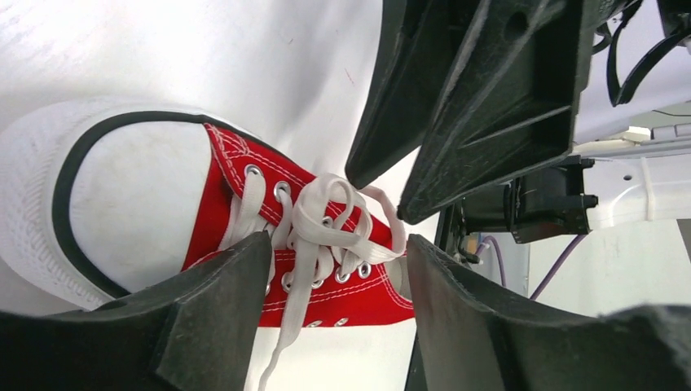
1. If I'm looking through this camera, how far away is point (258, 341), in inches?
Point (258, 341) sits about 7.8in away.
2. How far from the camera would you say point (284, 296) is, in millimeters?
Close to 157mm.
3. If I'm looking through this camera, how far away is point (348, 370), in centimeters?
Around 26.3cm.
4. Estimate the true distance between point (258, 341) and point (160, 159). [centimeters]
Roughly 12.5cm in a straight line.
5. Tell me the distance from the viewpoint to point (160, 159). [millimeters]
115mm, roughly.
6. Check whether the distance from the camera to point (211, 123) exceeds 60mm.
yes
